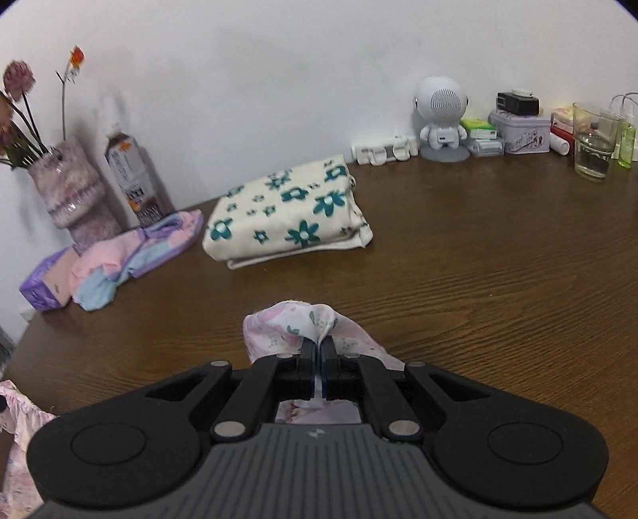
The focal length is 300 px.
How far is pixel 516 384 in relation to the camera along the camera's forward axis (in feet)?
0.51

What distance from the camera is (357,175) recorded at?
0.43 m

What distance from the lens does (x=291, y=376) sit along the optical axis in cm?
9.0

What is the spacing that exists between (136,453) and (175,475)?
0.033 feet

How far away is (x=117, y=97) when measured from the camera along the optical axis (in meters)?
0.38

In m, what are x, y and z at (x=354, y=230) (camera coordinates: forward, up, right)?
(0.293, 0.040, 0.036)

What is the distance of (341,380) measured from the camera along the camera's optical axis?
3.49 inches

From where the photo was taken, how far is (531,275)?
0.21 m

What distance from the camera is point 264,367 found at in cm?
8.7

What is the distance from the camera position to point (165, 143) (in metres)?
0.46

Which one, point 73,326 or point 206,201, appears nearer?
point 73,326

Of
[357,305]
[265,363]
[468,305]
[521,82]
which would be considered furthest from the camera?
[521,82]

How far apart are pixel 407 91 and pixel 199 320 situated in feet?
1.47

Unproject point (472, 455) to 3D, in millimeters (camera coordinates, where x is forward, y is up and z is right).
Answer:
(43, -35, 29)

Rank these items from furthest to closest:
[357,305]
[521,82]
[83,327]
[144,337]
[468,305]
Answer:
[521,82] > [83,327] > [144,337] > [357,305] > [468,305]

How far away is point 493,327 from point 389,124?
15.08 inches

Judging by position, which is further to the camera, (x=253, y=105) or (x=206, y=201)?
(x=206, y=201)

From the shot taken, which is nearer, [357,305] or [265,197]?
[357,305]

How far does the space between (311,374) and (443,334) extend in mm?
143

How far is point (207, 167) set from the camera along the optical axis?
1.617 ft

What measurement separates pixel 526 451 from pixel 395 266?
233 mm

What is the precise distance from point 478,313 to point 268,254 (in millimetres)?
212

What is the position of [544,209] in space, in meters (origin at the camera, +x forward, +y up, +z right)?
(0.272, 0.072, 0.266)
